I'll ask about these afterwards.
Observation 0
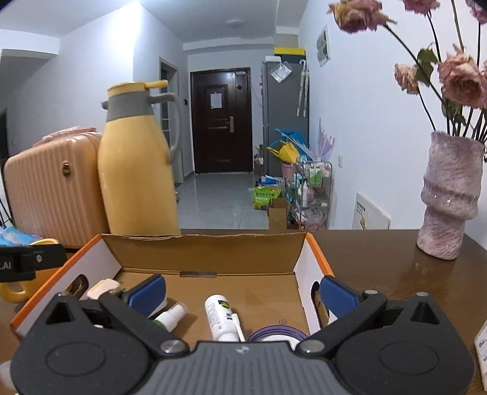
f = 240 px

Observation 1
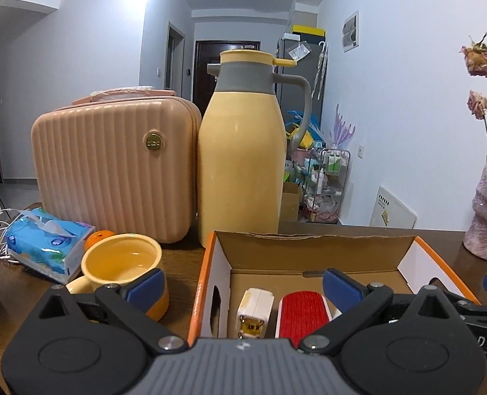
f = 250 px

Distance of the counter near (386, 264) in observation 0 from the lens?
34.9 cm
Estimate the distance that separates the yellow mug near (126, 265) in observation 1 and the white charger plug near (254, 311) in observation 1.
17.6 cm
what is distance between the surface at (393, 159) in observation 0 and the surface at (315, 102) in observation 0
164.1 cm
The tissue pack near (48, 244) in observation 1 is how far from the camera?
26.6 cm
